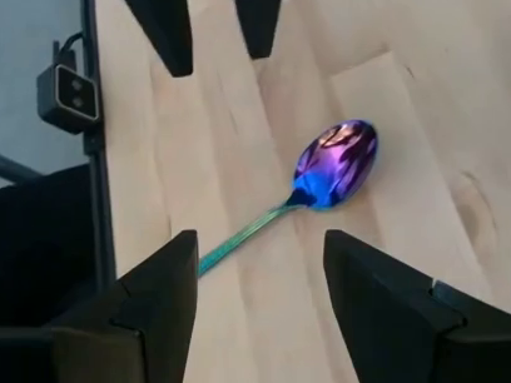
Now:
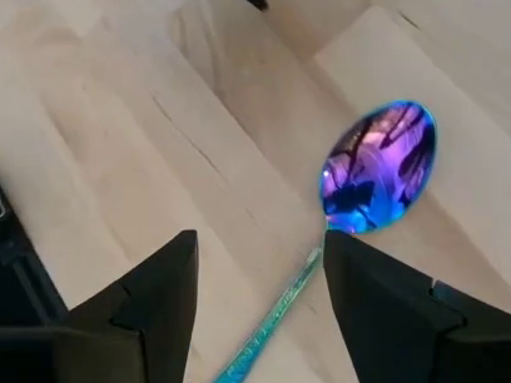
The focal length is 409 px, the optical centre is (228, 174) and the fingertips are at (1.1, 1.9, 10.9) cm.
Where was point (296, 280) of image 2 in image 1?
[254, 225]
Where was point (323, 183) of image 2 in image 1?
[296, 164]
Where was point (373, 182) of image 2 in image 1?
[321, 172]
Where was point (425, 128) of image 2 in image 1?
[373, 146]
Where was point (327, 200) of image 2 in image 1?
[293, 176]
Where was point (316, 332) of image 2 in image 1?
[253, 266]
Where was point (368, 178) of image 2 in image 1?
[319, 168]
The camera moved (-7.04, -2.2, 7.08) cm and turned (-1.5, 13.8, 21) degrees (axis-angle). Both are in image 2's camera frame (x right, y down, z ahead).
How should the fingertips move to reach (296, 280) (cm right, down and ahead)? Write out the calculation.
Match in image 1: (254, 225)
Lens distortion: small
With the camera's turn undone = (254, 225) rotated by (1.5, -13.8, -21) degrees = (172, 220)
Parallax in x = 172 - 296 = -124 px
Pixels from centre = 172 - 228 = -56 px
Depth = (focal length * move right - pixels from centre * move ahead) / parallax = (409 * (-7.04) - (-56) * 7.08) / (-124) = (-2879.36 - (-396.48)) / (-124) = -2482.88 / (-124) = 20.0 cm
Right of the camera = (x - centre x) * depth / focal length = (296 - 228) * 20.0 / 409 = 3.3 cm
Down from the camera = (y - centre y) * depth / focal length = (280 - 174) * 20.0 / 409 = 5.2 cm
Offset = (right, down, depth) - fingertips = (3.3, 5.2, 20.0) - (1.1, 1.9, 10.9) = (2.2, 3.3, 9.1) cm
If I closed now, would that point be between the fingertips? no
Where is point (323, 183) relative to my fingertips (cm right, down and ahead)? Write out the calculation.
Match in image 1: (296, 164)
Lens distortion: small
With the camera's turn undone = (296, 164) rotated by (1.5, -13.8, -21) degrees = (189, 148)
Parallax in x = 189 - 323 = -134 px
Pixels from centre = 189 - 228 = -39 px
Depth = (focal length * move right - pixels from centre * move ahead) / parallax = (409 * (-7.04) - (-39) * 7.08) / (-134) = (-2879.36 - (-276.12)) / (-134) = -2603.24 / (-134) = 19.4 cm
Right of the camera = (x - centre x) * depth / focal length = (323 - 228) * 19.4 / 409 = 4.5 cm
Down from the camera = (y - centre y) * depth / focal length = (183 - 174) * 19.4 / 409 = 0.4 cm
Offset = (right, down, depth) - fingertips = (4.5, 0.4, 19.4) - (1.1, 1.9, 10.9) = (3.4, -1.5, 8.5) cm
If I closed now, would that point be between the fingertips? no
